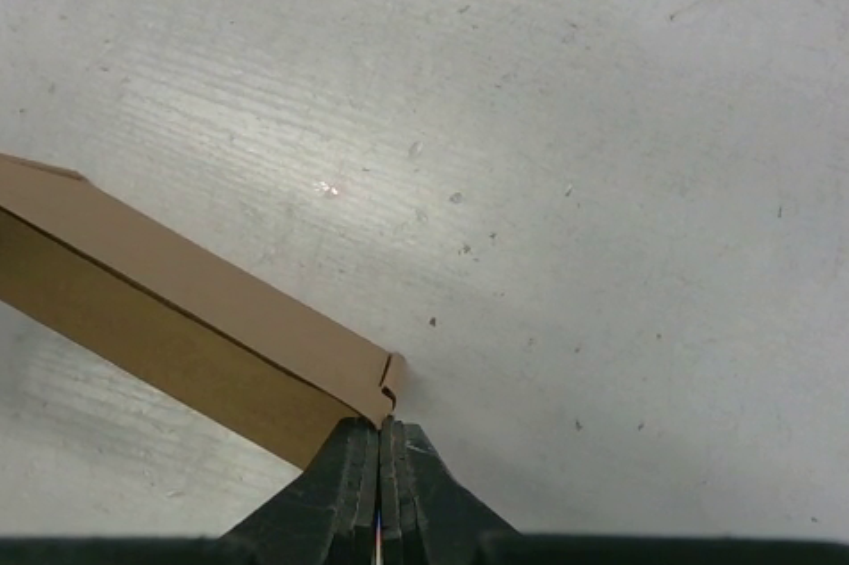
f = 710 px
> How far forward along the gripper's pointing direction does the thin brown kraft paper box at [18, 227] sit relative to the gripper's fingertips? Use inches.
1.4 inches
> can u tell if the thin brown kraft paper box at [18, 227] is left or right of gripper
left
